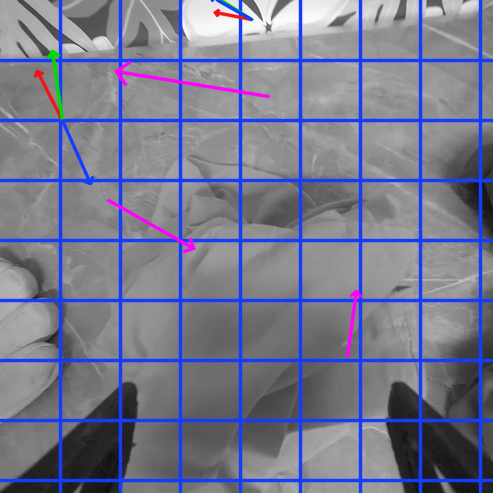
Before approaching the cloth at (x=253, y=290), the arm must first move 0.1 inches to the left and 0.6 inches up.
